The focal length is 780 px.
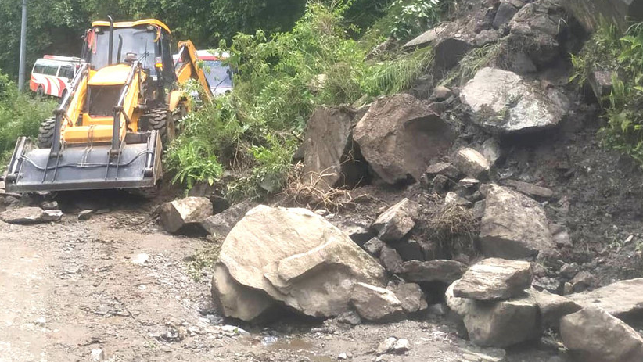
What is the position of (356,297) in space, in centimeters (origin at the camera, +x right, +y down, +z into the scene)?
(26, 88, 603)

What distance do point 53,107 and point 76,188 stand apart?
34.7ft

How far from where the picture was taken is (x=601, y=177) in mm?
6718

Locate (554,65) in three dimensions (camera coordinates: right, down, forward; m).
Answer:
(2.30, -1.15, 7.89)

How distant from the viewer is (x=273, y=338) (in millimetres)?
5927

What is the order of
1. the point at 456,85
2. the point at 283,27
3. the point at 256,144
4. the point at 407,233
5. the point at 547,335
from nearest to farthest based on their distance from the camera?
the point at 547,335 < the point at 407,233 < the point at 456,85 < the point at 256,144 < the point at 283,27

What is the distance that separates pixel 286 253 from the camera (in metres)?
6.16

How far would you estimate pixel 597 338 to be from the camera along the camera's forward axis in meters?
4.91

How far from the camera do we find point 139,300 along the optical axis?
21.2 feet

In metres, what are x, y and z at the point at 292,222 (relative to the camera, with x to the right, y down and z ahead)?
(-0.23, 0.34, 6.38)

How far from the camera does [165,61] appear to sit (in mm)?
11922

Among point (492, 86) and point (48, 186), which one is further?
point (48, 186)

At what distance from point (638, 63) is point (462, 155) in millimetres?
1670

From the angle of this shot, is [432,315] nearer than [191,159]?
Yes

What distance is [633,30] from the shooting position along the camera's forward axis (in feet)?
23.0

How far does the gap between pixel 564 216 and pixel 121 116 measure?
5.68 m

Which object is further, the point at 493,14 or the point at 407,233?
the point at 493,14

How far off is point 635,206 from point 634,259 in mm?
589

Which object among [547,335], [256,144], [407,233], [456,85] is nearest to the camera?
[547,335]

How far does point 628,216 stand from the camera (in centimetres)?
632

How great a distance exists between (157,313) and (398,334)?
190 centimetres

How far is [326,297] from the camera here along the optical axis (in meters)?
6.11

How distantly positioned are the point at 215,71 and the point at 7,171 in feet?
25.6
